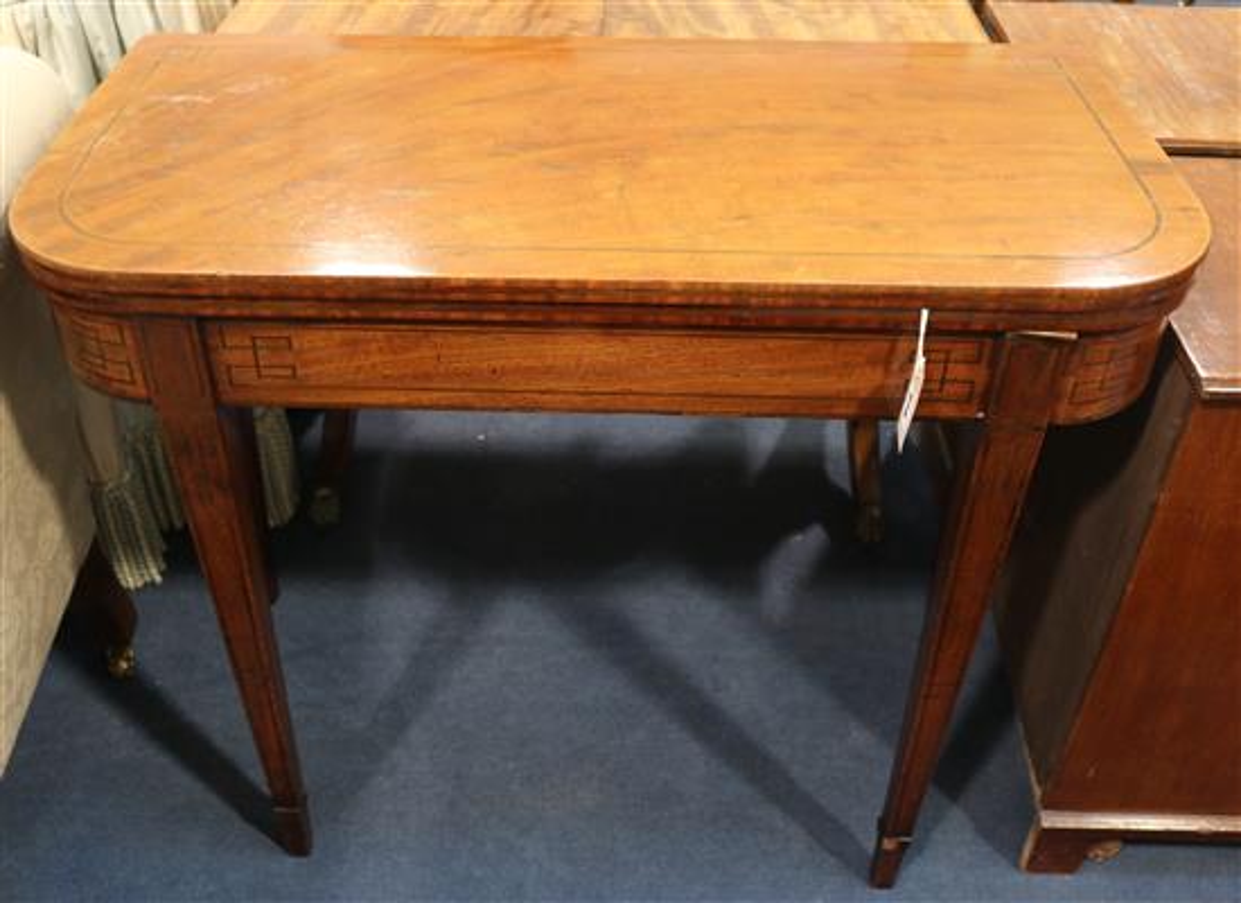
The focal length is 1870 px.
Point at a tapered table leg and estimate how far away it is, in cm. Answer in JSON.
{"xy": [966, 574], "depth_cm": 163.3}
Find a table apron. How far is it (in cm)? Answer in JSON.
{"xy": [590, 369], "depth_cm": 149.0}
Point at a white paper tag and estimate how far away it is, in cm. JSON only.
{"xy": [912, 384], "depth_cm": 146.2}
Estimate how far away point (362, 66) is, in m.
1.723
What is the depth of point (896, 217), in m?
1.499
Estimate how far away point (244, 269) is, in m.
1.427
